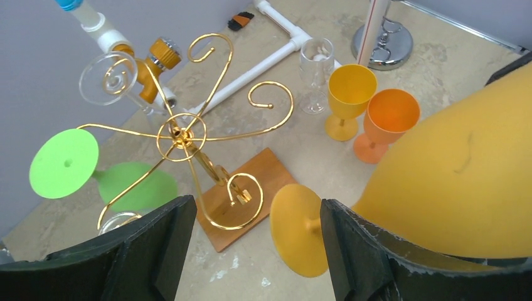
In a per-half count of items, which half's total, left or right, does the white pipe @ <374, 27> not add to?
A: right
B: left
B
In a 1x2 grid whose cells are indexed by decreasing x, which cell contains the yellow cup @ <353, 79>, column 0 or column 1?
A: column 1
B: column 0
B
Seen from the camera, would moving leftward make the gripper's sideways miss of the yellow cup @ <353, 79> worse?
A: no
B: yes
B
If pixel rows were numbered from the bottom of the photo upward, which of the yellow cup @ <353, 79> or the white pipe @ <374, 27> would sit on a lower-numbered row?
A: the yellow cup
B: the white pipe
A
